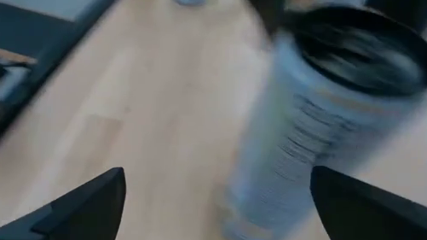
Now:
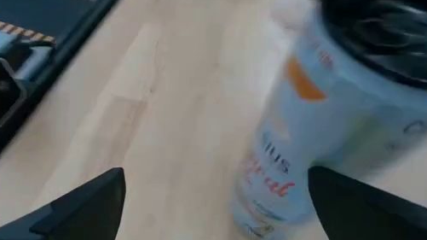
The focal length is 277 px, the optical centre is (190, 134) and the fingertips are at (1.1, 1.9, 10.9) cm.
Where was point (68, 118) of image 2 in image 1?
[42, 137]
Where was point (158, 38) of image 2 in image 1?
[134, 60]
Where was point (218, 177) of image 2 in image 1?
[198, 189]
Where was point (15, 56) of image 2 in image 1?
out of view
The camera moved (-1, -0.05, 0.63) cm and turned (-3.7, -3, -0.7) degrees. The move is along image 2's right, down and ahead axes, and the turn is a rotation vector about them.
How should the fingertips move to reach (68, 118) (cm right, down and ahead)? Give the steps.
In image 1: (42, 137)
Lens distortion: small
Without the rotation = (42, 137) rotated by (3.7, 3, 0.7) degrees = (60, 118)
Shift in x = 60 − 68 = -8 px, too small to triangulate
Depth ≈ 24.7 cm
Right of the camera = (x − centre x) × depth ÷ focal length = (68 − 190) × 24.7 ÷ 277 = -10.9 cm
Down from the camera = (y − centre y) × depth ÷ focal length = (118 − 134) × 24.7 ÷ 277 = -1.4 cm
From the fingertips = (right, down, depth) − fingertips = (-10.9, -1.4, 24.7) − (1.1, 1.9, 10.9) = (-12.0, -3.3, 13.8) cm
Would the fingertips close on that exact spot? no
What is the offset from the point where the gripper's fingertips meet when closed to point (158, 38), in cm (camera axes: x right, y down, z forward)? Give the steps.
In image 1: (134, 60)
Lens distortion: small
Without the rotation = (134, 60) rotated by (3.7, 3, 0.7) degrees = (149, 41)
Shift in x = 149 − 158 = -9 px, too small to triangulate
Depth ≈ 31.7 cm
Right of the camera = (x − centre x) × depth ÷ focal length = (158 − 190) × 31.7 ÷ 277 = -3.7 cm
Down from the camera = (y − centre y) × depth ÷ focal length = (38 − 134) × 31.7 ÷ 277 = -11.0 cm
From the fingertips = (right, down, depth) − fingertips = (-3.7, -11.0, 31.7) − (1.1, 1.9, 10.9) = (-4.8, -12.9, 20.8) cm
Would the fingertips close on that exact spot? no
